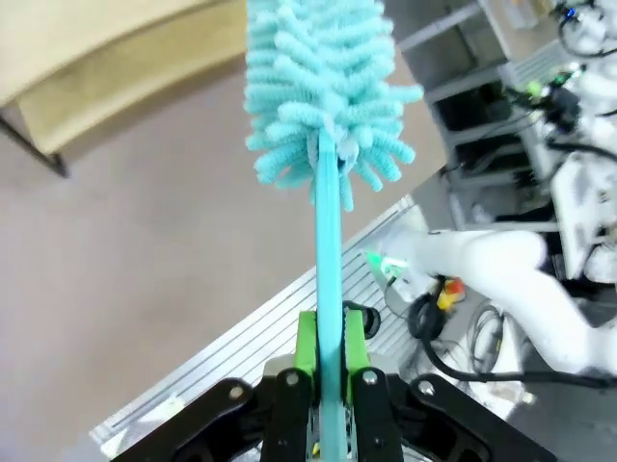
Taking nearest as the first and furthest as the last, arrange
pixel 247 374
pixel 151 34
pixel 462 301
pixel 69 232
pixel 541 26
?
pixel 151 34
pixel 69 232
pixel 247 374
pixel 462 301
pixel 541 26

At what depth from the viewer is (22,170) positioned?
430 millimetres

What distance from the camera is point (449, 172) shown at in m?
2.045

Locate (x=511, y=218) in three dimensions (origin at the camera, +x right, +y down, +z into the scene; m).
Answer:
(1.409, -0.127, 2.170)

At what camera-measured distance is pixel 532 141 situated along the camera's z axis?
147.0cm

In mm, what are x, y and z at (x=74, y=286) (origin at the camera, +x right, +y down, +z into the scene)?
(-388, 83, 481)

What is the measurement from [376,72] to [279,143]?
5.7 cm

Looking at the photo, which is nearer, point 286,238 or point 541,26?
point 286,238

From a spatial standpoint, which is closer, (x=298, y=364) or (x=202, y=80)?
(x=298, y=364)

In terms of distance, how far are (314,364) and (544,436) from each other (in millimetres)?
2772

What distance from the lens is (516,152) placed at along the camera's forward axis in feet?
6.711

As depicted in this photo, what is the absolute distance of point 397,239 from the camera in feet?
2.991

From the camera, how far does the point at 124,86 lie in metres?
0.371

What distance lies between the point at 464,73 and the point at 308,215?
2.527m

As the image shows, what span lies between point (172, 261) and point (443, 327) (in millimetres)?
860

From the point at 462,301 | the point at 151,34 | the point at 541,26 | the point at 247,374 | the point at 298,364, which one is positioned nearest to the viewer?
the point at 298,364

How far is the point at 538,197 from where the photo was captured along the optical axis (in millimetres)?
2350

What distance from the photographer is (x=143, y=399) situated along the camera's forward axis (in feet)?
2.153

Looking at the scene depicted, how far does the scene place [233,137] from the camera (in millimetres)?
606

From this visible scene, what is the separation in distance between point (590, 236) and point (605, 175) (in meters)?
1.676

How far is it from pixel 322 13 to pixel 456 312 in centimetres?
108.3

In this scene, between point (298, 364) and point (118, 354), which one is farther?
point (118, 354)

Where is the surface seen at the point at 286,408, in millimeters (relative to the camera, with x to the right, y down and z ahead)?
(-7, 50, 92)
